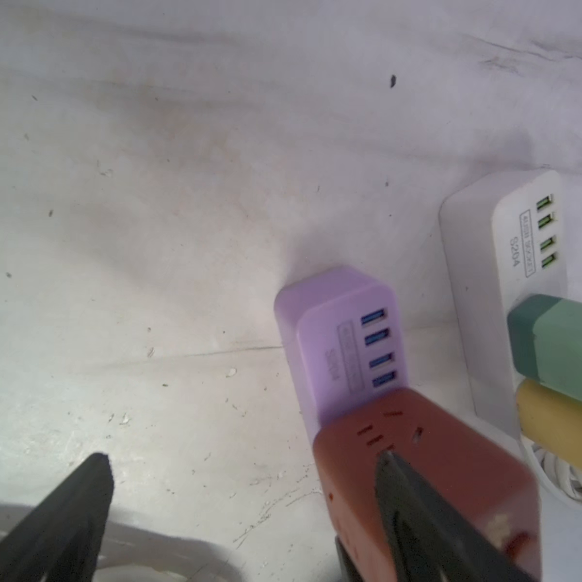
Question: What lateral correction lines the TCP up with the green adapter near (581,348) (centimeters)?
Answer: right 16.0 cm

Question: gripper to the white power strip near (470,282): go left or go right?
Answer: right

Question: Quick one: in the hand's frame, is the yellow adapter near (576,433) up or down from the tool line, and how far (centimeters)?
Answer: down 5.7 cm

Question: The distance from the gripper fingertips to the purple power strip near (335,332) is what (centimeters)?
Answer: approximately 6.9 cm

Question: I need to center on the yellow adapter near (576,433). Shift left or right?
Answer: right

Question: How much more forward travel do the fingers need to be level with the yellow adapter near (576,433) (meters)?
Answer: approximately 0.060 m

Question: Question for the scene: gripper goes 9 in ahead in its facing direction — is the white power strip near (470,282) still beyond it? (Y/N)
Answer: N

